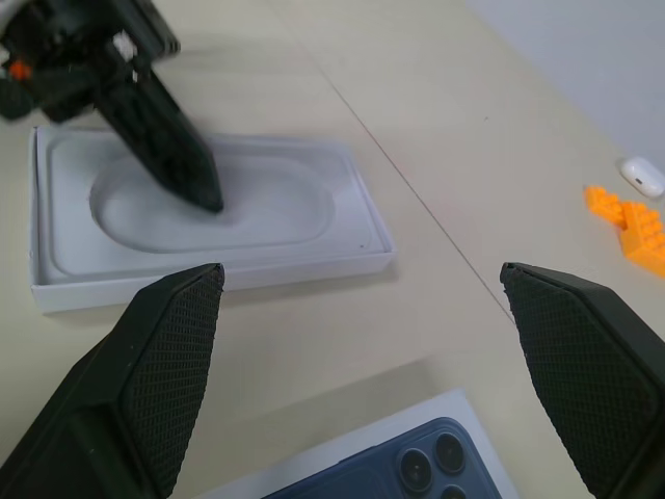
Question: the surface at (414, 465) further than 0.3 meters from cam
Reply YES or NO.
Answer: NO

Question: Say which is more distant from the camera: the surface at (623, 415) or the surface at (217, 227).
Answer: the surface at (217, 227)

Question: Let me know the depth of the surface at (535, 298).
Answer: 0.087 meters

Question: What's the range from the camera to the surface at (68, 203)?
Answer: 0.188 meters

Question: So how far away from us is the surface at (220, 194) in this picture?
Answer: 0.210 meters

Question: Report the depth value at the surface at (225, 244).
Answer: 0.208 meters

